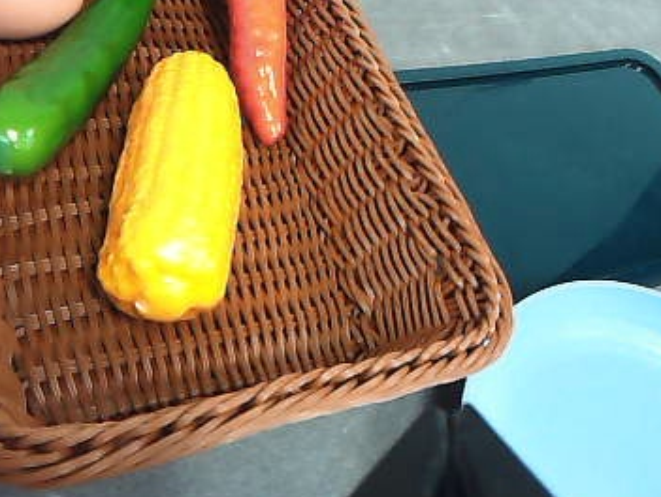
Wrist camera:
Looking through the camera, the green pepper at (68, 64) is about 36.1 cm away.
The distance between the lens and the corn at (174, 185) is 31.6 cm.
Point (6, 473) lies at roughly 24.3 cm from the camera.
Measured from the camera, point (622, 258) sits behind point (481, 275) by 12.0 cm.
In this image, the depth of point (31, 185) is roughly 36.0 cm.
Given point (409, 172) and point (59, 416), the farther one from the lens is point (409, 172).
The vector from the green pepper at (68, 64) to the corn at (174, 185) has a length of 8.4 cm.
